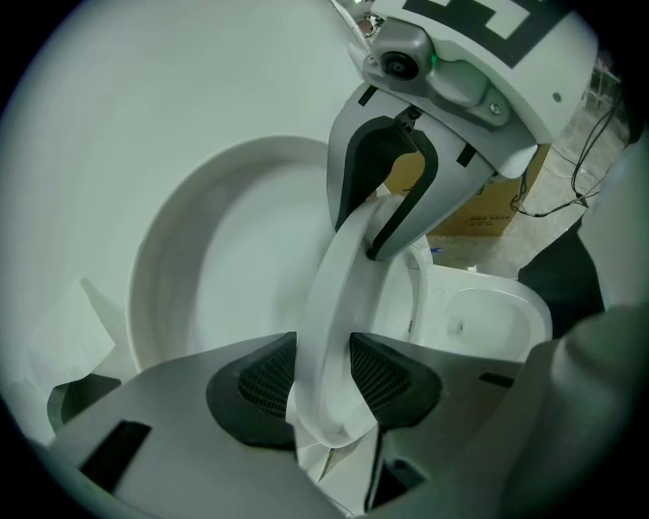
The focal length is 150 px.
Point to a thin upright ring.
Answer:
(345, 274)

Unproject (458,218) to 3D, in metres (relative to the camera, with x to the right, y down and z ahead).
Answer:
(0.708, -0.216, 0.651)

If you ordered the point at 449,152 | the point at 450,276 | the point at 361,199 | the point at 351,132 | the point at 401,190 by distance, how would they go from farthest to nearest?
the point at 401,190
the point at 450,276
the point at 361,199
the point at 351,132
the point at 449,152

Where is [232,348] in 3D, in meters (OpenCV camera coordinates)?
(-0.047, 0.045, 0.064)

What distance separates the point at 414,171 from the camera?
494 mm

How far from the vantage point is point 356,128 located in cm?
7.5

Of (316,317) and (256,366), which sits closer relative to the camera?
(256,366)

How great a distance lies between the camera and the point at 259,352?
0.214ft

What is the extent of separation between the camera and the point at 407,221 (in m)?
0.08

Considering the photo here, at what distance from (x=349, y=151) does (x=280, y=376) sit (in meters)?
0.14

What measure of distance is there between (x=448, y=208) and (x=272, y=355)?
117 millimetres

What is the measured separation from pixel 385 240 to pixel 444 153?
60 mm

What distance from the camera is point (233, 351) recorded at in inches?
2.42

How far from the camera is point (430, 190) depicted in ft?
0.21

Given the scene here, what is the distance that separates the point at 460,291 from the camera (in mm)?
407

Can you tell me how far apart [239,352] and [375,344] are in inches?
2.72

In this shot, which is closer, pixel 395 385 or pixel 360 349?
pixel 395 385

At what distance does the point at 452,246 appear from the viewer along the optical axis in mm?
770
